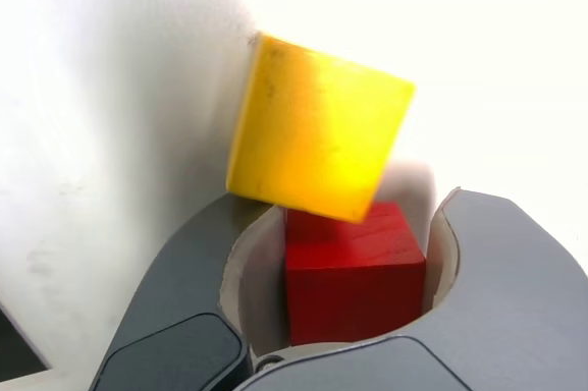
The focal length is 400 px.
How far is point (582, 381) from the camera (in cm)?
5.4
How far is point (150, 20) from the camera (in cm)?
12.1
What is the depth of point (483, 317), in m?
0.065
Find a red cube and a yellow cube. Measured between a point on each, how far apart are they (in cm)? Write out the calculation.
Red cube: at (354, 275), depth ≈ 11.0 cm
Yellow cube: at (322, 116), depth ≈ 9.9 cm
Gap in the image plane ≈ 4.2 cm
Depth gap = 11.0 - 9.9 = 1.1 cm
Total distance = √(gap in the image plane² + depth gap²) = √(4.2² + 1.1²) = 4.3 cm
